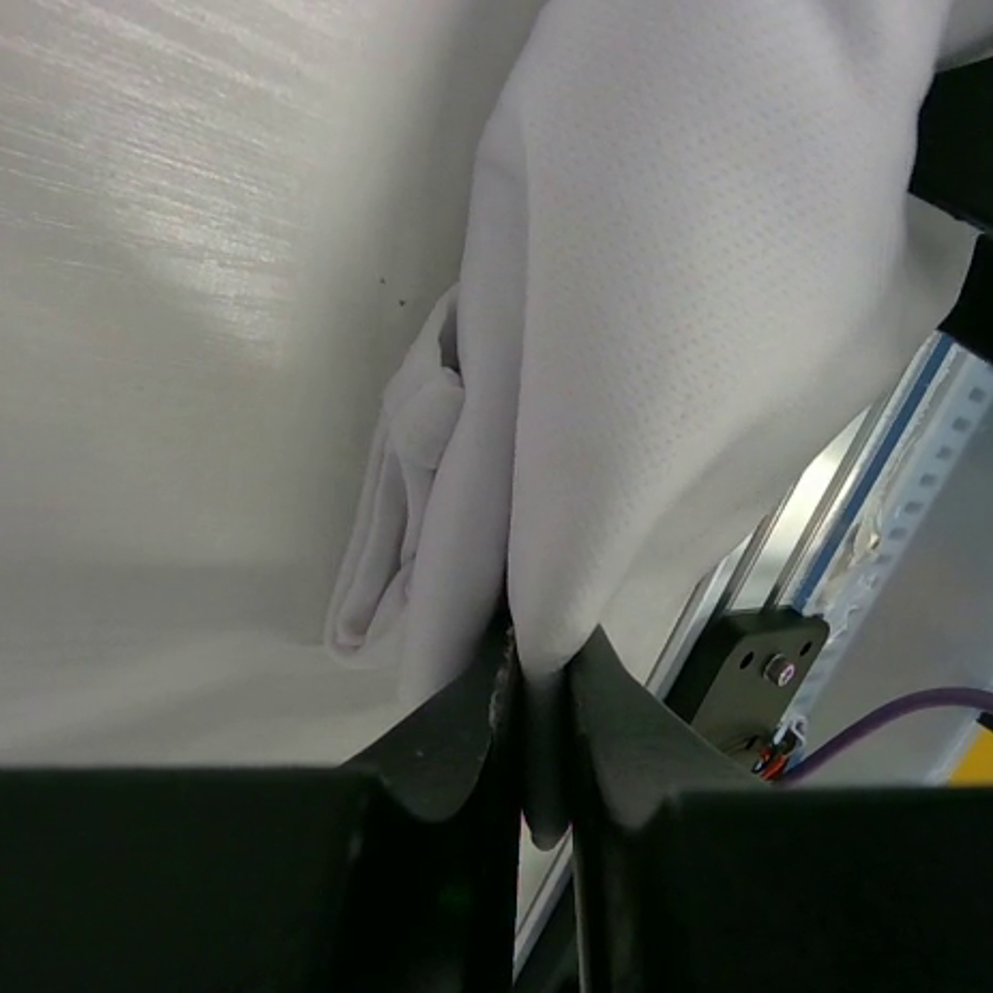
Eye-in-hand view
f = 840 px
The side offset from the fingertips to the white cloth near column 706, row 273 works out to 2.1 centimetres to the right.
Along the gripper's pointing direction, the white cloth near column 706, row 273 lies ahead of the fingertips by 0.7 centimetres.
